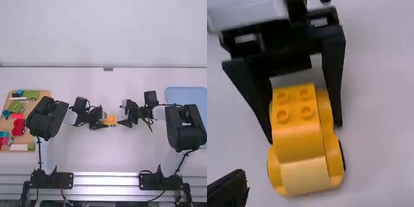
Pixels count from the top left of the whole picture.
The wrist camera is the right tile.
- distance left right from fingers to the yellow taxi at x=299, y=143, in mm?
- 24 millimeters left.
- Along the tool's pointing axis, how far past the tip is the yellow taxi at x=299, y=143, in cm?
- 3.1 centimeters.
